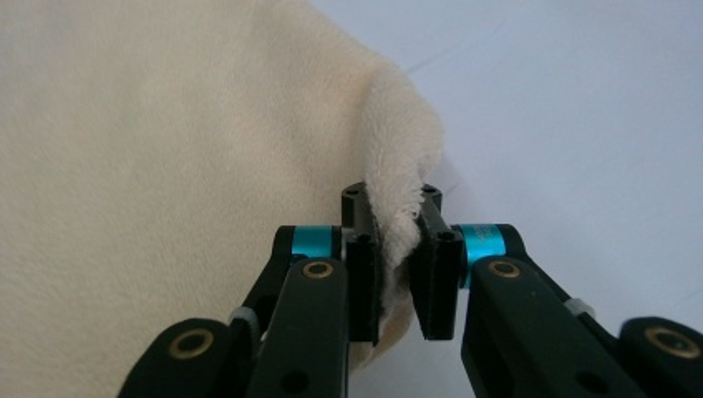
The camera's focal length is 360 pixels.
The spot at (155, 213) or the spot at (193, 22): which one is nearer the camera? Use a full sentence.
Between the spot at (155, 213) and the spot at (193, 22), the one closer to the camera is the spot at (155, 213).
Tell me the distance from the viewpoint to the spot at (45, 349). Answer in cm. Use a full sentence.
In camera coordinates, the spot at (45, 349) has a depth of 12.2 cm.
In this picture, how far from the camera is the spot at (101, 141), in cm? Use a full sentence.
The spot at (101, 141) is at a depth of 16.0 cm.
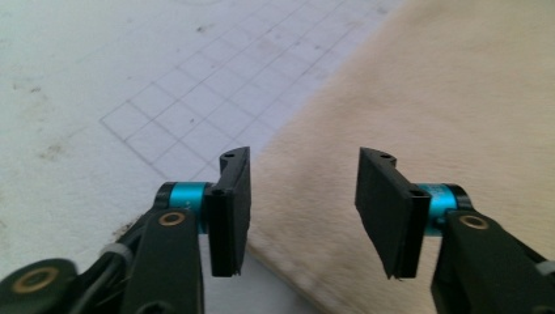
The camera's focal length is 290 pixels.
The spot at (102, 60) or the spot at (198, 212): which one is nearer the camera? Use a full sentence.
Between the spot at (102, 60) and the spot at (198, 212), the one closer to the camera is the spot at (198, 212).
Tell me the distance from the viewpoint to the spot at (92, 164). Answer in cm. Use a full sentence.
In camera coordinates, the spot at (92, 164) has a depth of 14.9 cm.
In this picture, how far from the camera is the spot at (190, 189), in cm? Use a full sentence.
The spot at (190, 189) is at a depth of 8.2 cm.
